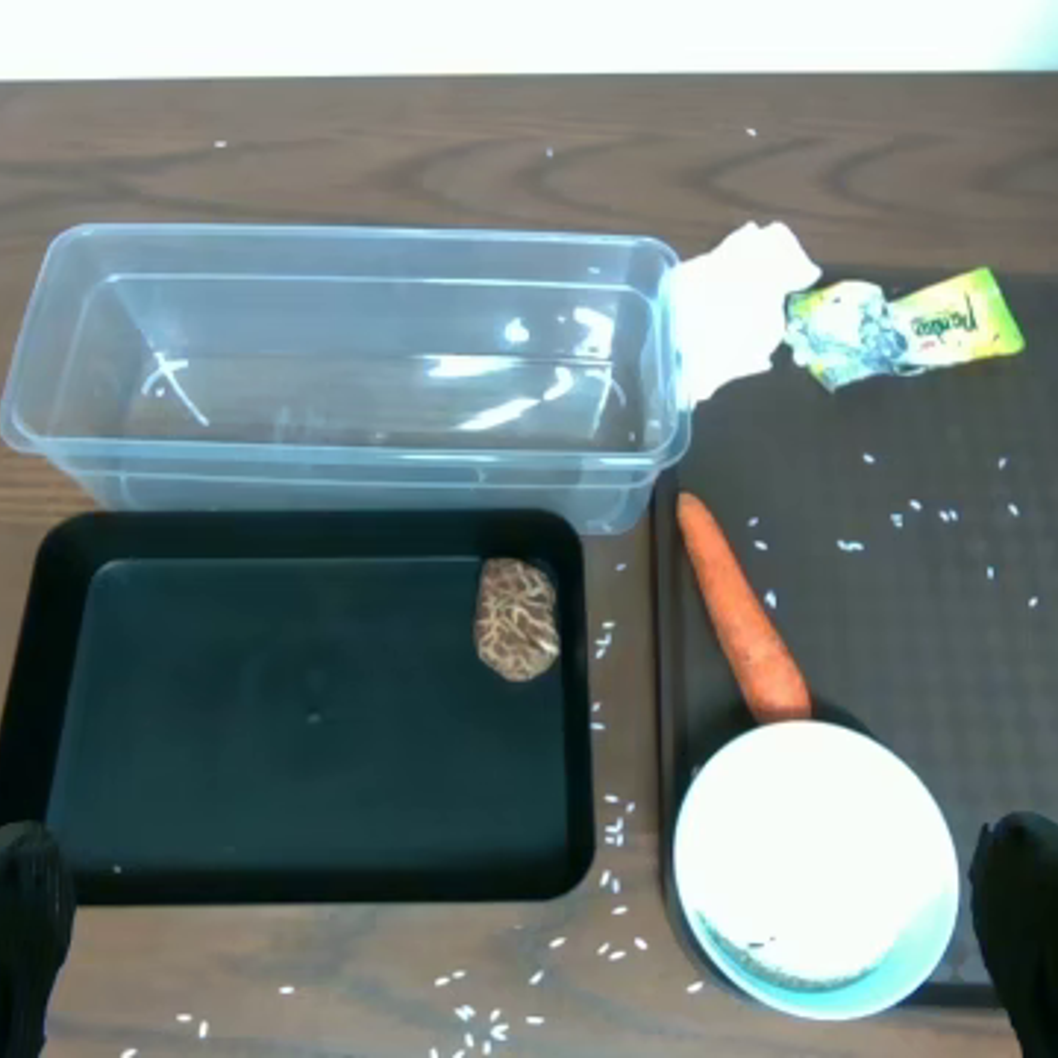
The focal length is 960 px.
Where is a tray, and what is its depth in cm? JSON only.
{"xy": [271, 747], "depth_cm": 46.8}
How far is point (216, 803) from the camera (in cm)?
45.7
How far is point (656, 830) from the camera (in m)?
0.454
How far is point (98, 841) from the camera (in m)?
0.449
